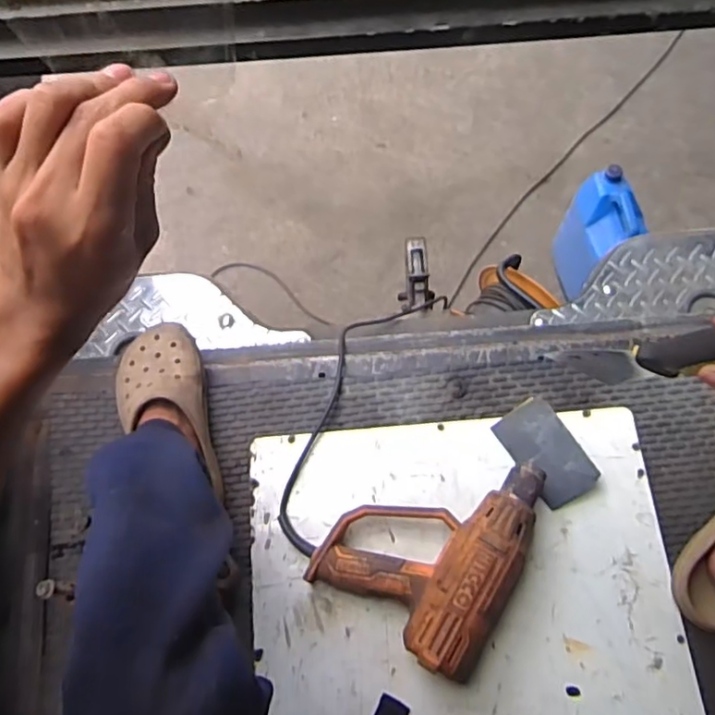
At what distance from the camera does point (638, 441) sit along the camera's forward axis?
0.73 metres

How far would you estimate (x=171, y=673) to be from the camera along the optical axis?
0.37 m

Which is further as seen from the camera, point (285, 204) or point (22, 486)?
point (285, 204)

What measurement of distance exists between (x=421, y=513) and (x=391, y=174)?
4.918 ft

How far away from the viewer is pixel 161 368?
73.1cm

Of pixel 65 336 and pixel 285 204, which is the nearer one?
pixel 65 336

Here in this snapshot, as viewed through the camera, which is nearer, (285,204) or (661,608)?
(661,608)

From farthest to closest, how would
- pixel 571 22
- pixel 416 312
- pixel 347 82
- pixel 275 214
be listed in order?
pixel 347 82 > pixel 275 214 > pixel 416 312 > pixel 571 22

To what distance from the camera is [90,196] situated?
238 millimetres

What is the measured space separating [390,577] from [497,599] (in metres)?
0.11

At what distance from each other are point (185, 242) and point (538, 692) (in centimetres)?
166.4

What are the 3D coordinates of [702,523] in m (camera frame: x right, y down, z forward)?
(0.388, 0.187, 0.691)

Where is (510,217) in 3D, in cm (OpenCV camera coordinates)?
(47.0, -43.0, 188.7)

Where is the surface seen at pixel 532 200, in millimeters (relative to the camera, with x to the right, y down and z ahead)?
(547, -490, 1919)

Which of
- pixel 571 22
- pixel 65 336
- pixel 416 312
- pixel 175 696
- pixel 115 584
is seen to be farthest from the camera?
pixel 416 312

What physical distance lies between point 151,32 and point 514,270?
3.819 ft

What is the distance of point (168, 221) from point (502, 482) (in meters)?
1.62

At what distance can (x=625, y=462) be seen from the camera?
2.376 ft

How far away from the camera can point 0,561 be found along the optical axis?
2.230 ft

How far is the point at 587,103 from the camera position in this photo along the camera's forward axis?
7.028ft

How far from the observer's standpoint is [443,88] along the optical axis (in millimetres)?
2124

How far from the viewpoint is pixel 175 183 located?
2.02 m

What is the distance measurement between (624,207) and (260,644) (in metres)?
1.32
